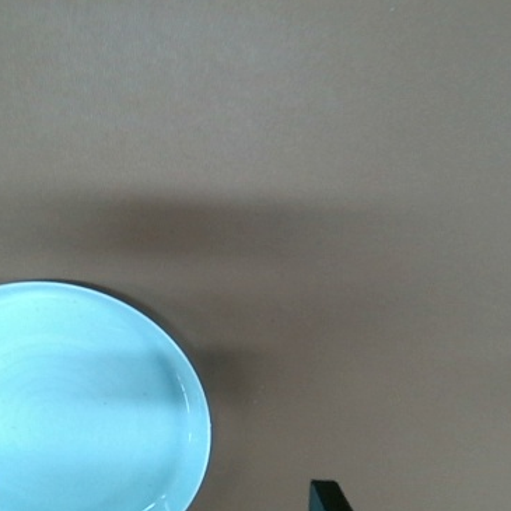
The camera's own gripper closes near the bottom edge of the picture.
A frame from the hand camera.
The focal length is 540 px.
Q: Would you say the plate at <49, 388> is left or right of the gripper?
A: Left.
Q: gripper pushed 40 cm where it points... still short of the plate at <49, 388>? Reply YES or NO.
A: NO.
